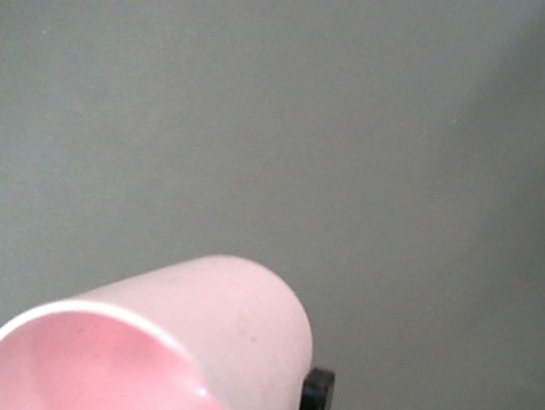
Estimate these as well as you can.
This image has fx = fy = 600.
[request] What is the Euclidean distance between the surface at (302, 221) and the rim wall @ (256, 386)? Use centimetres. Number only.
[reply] 44.1
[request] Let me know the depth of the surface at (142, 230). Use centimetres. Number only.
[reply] 60.4
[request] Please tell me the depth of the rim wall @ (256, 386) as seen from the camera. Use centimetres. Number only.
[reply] 14.1
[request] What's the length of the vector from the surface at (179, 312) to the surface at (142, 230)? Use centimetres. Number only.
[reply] 47.0
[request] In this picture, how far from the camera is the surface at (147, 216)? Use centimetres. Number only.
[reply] 59.7
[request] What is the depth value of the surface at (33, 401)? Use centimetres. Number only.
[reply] 16.5
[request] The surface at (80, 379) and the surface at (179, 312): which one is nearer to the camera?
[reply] surface at (179, 312)
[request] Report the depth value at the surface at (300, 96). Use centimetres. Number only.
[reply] 53.9
